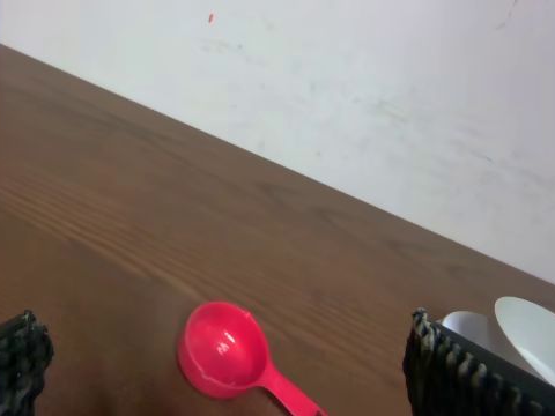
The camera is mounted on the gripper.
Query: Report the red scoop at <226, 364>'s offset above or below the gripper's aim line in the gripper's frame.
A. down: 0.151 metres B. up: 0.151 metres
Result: A
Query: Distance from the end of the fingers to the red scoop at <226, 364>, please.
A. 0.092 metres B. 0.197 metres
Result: B
